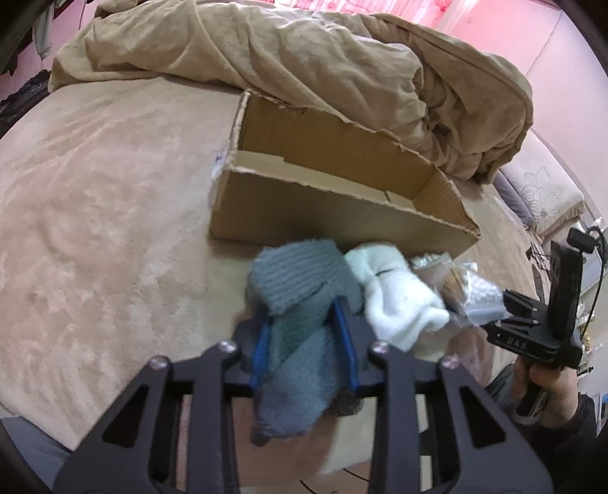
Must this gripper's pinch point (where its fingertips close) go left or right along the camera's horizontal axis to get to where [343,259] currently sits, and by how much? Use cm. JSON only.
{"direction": "right", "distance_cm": 2.6}

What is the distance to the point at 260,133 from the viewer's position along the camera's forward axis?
207 millimetres

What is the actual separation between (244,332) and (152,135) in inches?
9.43

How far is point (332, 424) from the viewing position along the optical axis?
0.124 meters

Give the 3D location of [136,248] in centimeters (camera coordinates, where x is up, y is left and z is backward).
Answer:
(-0.2, 11.3, -13.1)

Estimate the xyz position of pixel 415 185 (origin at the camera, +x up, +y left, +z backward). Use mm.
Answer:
(82, -155, -284)

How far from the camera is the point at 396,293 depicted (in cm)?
11.8

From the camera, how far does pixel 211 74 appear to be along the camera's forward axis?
296 millimetres

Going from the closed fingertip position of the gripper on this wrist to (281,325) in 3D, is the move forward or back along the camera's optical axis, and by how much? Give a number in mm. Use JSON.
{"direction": "back", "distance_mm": 34}

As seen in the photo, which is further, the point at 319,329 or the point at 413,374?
the point at 319,329

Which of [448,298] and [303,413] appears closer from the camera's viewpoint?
[303,413]

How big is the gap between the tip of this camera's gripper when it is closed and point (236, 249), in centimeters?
6.5

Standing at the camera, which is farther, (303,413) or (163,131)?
(163,131)

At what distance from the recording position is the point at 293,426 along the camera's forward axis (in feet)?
0.240

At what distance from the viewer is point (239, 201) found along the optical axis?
0.411 feet

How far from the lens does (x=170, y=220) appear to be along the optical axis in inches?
6.02

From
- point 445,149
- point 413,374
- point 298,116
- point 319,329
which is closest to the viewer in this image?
point 413,374

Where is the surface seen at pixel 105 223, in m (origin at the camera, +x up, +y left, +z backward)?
(0.017, 0.147, -0.128)

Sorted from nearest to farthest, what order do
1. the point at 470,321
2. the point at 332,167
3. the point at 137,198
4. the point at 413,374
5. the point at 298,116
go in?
the point at 413,374 → the point at 470,321 → the point at 137,198 → the point at 298,116 → the point at 332,167

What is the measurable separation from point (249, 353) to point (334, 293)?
0.054 meters

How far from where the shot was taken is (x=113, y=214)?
134 mm

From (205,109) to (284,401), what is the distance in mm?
341

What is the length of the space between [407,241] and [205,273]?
0.157m

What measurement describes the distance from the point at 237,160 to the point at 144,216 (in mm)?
102

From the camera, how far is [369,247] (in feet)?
0.541

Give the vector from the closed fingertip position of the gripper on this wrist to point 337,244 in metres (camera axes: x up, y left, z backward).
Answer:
(0.036, -0.027, -0.043)

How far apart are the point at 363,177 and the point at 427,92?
0.339 m
